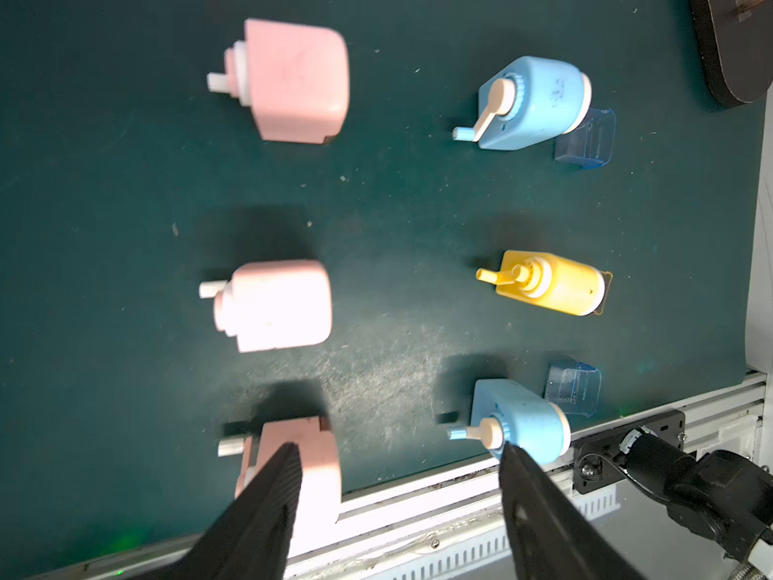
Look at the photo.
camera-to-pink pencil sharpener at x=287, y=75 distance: 20.4 centimetres.
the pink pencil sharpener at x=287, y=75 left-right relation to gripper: Left.
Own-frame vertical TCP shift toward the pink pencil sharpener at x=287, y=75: Up.
